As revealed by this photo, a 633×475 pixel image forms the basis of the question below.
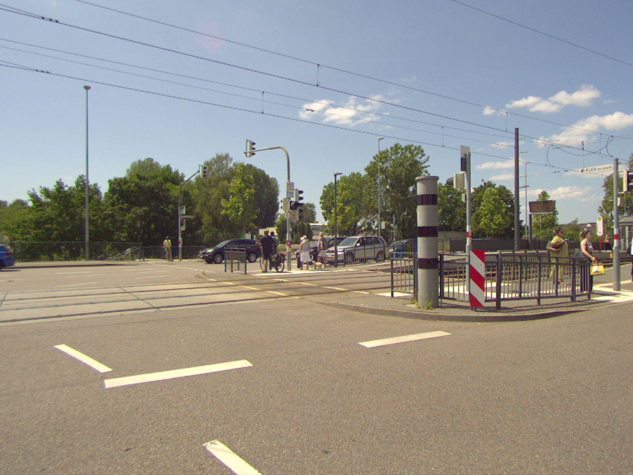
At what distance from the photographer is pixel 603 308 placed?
27.1ft

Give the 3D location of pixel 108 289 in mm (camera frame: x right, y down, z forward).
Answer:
(-5359, 1277, 10737)

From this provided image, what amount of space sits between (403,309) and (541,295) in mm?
4220

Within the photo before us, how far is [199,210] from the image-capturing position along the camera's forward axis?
63.3 m

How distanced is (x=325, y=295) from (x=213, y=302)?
250cm

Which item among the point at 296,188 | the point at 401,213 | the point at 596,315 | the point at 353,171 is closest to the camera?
the point at 596,315

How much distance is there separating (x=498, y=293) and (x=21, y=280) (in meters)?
14.4

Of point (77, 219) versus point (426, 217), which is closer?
point (426, 217)

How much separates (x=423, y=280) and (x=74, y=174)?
6034 cm

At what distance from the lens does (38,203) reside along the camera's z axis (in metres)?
52.0

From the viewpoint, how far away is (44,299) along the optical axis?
8.91 metres

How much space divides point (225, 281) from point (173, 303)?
4169mm

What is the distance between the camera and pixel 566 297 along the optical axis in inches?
373

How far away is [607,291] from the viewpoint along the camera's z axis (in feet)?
34.6

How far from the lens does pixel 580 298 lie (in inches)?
365

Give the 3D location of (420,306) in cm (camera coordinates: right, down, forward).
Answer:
(190, 120, 763)

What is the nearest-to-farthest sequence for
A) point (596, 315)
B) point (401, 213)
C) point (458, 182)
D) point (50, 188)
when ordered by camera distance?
point (596, 315) → point (458, 182) → point (50, 188) → point (401, 213)

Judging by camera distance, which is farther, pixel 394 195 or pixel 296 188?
pixel 394 195

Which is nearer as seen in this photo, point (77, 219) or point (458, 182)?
point (458, 182)

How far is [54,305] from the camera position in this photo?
8097 mm

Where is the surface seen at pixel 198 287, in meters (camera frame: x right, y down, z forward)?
(-3.09, 1.26, 10.93)

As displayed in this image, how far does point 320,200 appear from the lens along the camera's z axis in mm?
77629

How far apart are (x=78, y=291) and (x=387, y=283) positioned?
8.03 meters
